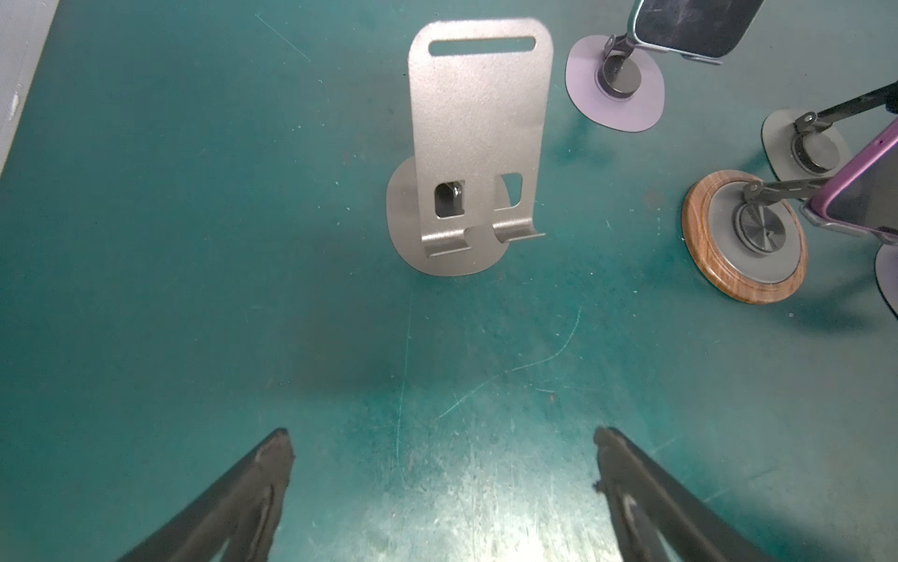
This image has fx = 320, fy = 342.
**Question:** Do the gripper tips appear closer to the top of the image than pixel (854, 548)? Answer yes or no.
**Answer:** yes

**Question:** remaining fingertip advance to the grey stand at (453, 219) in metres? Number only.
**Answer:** 0.081

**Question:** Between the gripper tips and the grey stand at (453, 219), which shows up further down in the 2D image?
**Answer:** the gripper tips

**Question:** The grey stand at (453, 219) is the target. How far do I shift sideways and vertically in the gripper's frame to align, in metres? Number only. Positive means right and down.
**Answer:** (0.006, -0.042)

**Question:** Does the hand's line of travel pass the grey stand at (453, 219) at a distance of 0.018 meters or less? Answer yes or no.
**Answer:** no

